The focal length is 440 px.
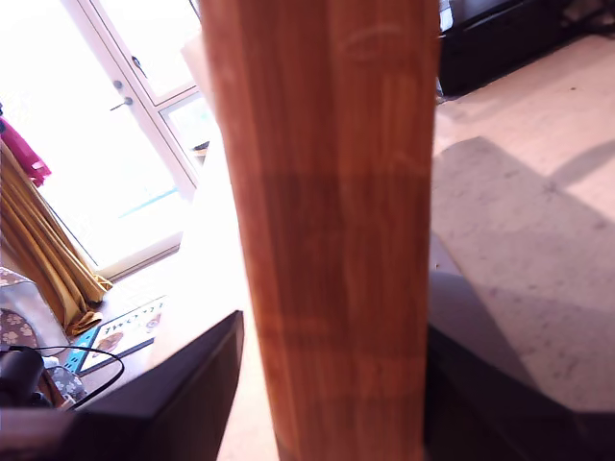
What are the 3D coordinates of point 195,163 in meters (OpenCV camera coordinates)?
(-0.742, -0.422, 2.760)

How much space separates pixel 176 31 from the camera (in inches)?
96.53

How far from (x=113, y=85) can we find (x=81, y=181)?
2.052ft

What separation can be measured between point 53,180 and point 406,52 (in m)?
3.01

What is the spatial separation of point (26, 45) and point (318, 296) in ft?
9.36

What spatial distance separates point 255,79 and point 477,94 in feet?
1.94

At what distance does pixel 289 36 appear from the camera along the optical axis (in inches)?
2.49

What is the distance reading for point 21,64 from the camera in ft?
7.62

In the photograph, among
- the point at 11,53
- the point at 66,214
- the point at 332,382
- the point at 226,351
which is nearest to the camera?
the point at 332,382

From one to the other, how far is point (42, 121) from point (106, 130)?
32.6cm

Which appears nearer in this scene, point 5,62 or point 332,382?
point 332,382

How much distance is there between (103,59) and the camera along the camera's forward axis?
7.892ft

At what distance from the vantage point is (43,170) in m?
2.50

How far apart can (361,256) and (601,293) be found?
22.3 centimetres

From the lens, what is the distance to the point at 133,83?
248.5 cm

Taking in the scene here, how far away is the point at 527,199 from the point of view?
1.126ft

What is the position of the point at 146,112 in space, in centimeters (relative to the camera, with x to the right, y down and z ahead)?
(-97.4, -69.0, 256.7)

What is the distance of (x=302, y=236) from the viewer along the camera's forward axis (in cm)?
7.6

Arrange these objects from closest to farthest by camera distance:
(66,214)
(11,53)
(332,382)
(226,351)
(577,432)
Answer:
(577,432) → (332,382) → (226,351) → (11,53) → (66,214)

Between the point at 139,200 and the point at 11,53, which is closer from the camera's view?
the point at 11,53

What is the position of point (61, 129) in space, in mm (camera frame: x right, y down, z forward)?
(-1434, -580, 2511)

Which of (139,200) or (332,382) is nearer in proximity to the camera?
(332,382)

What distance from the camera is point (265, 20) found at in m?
0.06
